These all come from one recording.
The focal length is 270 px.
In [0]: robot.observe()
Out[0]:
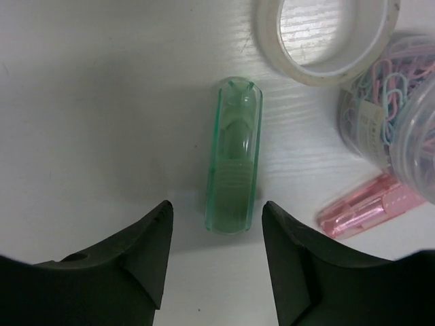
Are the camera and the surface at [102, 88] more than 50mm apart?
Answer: Yes.
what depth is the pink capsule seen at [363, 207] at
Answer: 165mm.
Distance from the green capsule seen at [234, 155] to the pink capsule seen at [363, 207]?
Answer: 90mm.
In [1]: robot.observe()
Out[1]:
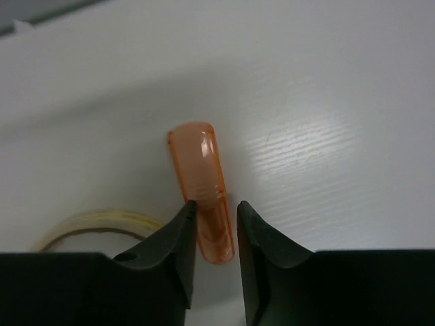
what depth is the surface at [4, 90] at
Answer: 160mm.
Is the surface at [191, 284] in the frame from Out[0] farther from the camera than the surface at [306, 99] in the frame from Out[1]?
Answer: Yes.
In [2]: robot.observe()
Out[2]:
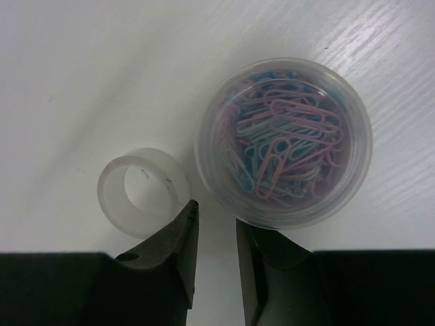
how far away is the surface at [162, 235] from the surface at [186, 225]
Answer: 13mm.
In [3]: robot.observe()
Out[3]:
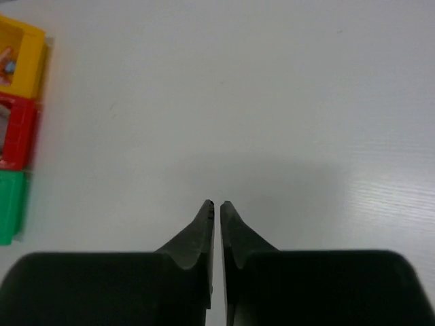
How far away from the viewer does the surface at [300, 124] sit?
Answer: 299mm.
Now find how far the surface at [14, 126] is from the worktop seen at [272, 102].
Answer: 410mm.
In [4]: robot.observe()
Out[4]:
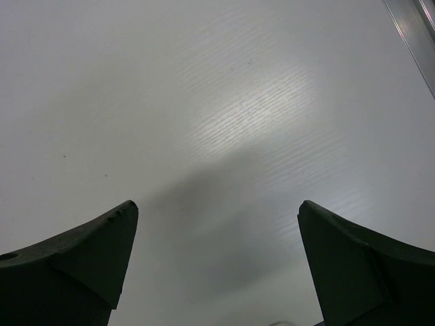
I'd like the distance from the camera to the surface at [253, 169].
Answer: 262mm.
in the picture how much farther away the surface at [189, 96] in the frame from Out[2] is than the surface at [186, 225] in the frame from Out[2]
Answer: 43mm.
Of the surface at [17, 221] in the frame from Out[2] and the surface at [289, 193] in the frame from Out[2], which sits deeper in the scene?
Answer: The surface at [17, 221] in the frame from Out[2].
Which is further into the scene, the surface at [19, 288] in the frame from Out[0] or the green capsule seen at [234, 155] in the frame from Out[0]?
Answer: The green capsule seen at [234, 155] in the frame from Out[0].
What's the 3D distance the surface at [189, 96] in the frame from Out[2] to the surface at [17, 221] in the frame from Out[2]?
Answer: 170mm.
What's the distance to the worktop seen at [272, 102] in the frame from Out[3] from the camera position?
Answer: 314mm.
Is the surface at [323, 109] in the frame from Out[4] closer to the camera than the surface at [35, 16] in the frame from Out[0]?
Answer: No.
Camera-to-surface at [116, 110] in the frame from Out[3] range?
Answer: 405mm.
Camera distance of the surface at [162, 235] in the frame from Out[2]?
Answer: 93mm.
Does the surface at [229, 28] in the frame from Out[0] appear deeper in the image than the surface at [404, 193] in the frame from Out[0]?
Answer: No.
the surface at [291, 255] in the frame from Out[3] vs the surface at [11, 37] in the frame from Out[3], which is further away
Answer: The surface at [11, 37] in the frame from Out[3].
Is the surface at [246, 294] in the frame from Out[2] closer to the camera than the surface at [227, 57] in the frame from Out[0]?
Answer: Yes.
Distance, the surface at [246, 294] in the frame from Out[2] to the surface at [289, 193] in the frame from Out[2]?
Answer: 42mm.
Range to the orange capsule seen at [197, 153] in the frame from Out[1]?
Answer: 153mm.
